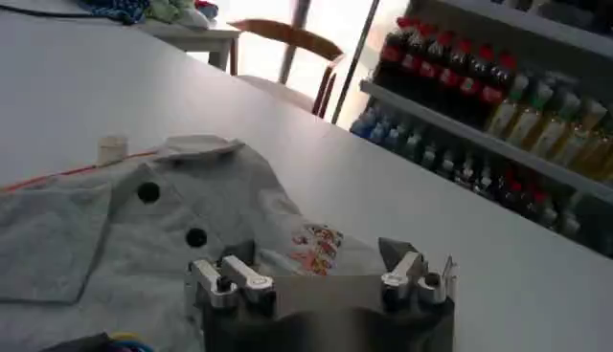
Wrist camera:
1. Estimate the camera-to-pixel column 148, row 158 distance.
The depth is 28.0 centimeters.
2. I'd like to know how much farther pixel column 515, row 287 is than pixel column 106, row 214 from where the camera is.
Pixel column 515, row 287 is 7.6 centimeters farther back.
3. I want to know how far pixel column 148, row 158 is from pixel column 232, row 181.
Estimated: 7.5 centimeters.
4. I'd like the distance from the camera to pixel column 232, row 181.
Roughly 29.5 centimeters from the viewpoint.
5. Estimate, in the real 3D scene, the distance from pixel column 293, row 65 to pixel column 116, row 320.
Best guess: 195.5 centimeters.
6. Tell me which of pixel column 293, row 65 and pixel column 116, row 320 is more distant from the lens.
It's pixel column 293, row 65.
